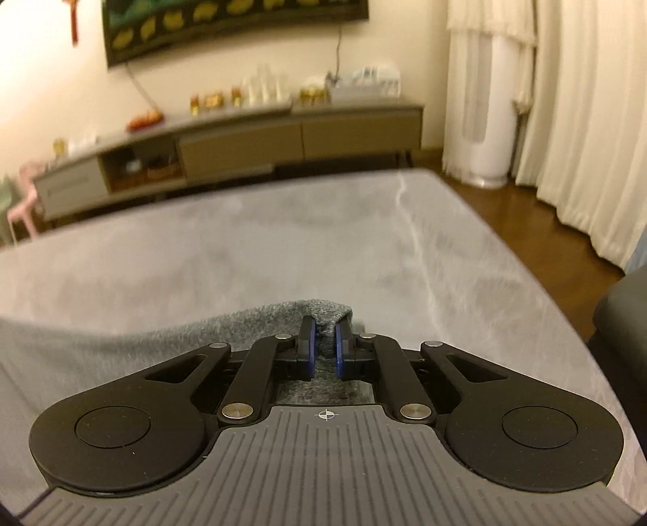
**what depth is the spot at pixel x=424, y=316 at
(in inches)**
About 10.7 in.

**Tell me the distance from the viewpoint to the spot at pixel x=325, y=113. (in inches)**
About 48.4 in.

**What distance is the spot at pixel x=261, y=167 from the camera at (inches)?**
About 52.2 in.

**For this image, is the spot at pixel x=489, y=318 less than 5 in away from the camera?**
Nope.

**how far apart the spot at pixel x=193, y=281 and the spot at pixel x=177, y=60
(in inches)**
About 61.8 in.

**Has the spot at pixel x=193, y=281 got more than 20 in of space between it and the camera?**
Nope.

